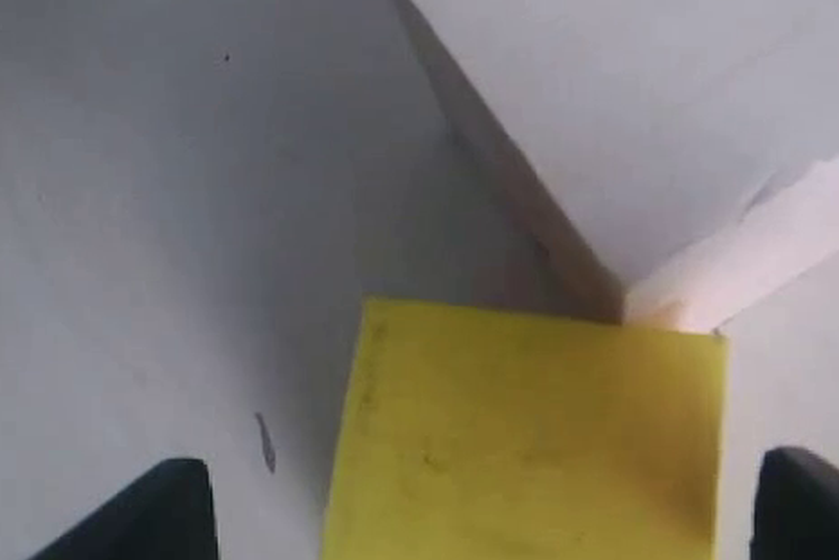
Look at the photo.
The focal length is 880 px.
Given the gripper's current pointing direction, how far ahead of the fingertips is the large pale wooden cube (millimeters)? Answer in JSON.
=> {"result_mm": 28}
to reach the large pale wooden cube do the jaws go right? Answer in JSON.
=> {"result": true}
